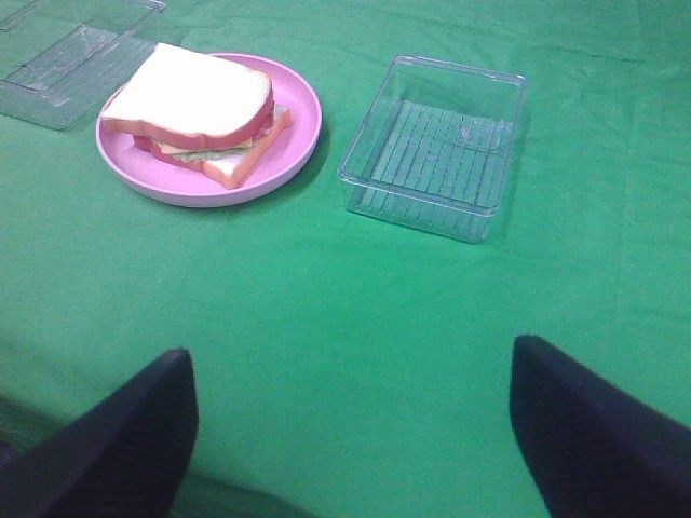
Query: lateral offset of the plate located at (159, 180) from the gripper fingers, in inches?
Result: Left: 6.3 inches.
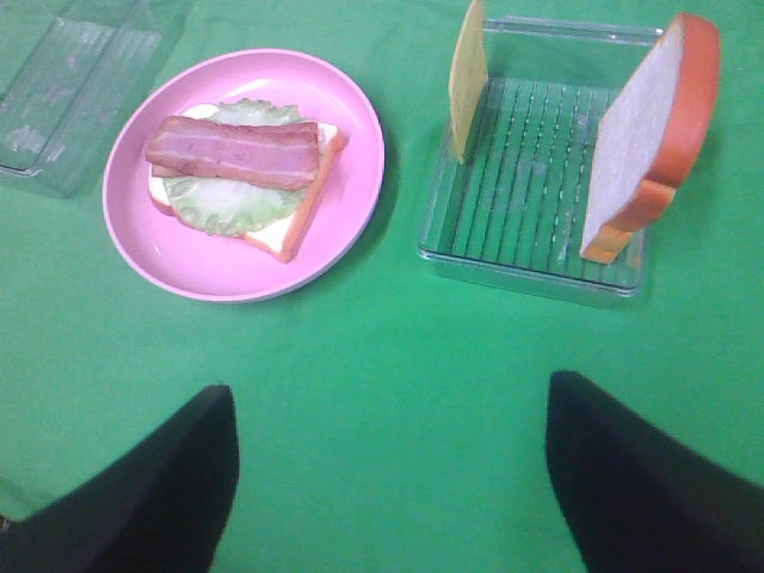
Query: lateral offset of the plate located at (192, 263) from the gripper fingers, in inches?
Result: Left: 5.1 inches.
